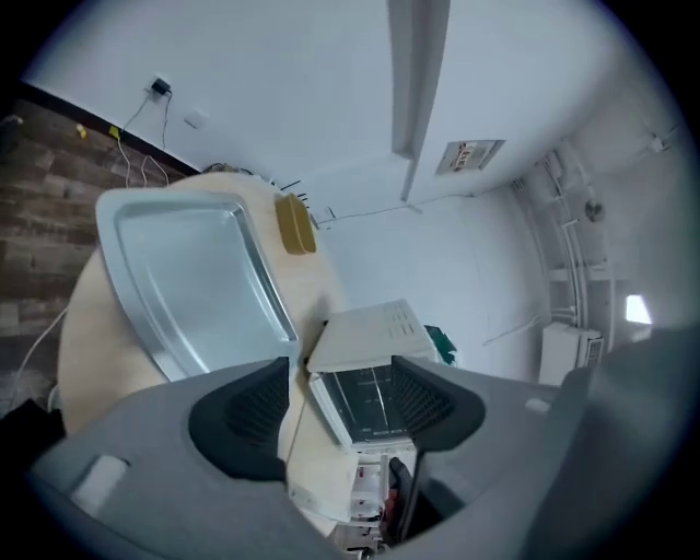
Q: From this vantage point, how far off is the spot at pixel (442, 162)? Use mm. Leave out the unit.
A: 1082
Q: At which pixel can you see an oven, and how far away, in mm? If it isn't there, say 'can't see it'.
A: (372, 377), 590 mm
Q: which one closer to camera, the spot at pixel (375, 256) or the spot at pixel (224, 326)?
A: spot at pixel (224, 326)
